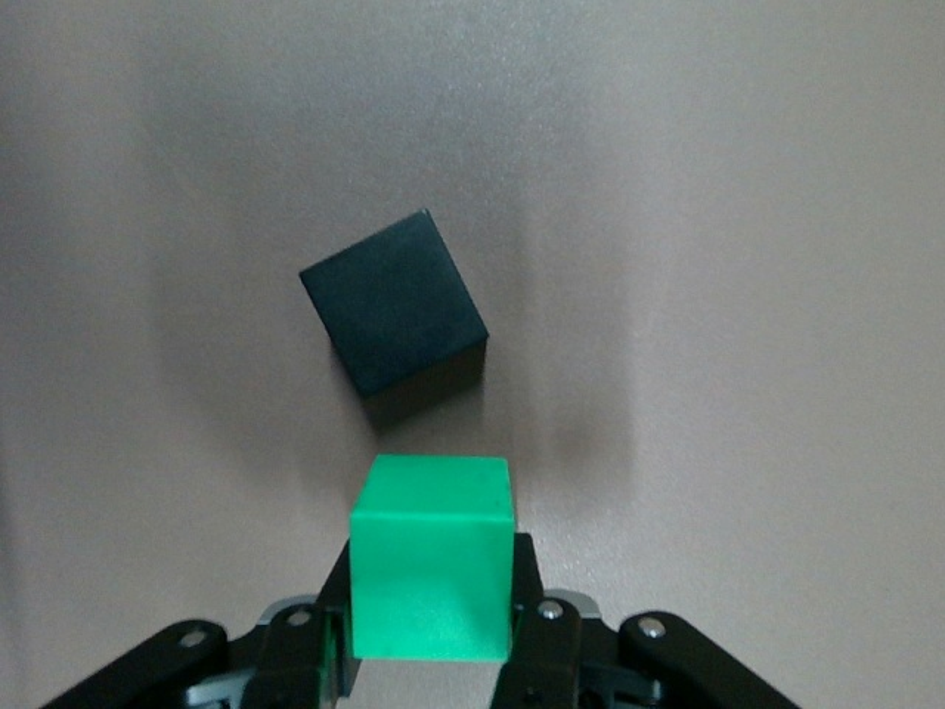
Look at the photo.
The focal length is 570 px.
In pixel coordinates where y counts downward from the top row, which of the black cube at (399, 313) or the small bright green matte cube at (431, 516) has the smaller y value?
the black cube
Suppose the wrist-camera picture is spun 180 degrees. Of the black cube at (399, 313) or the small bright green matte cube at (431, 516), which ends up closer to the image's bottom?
the black cube
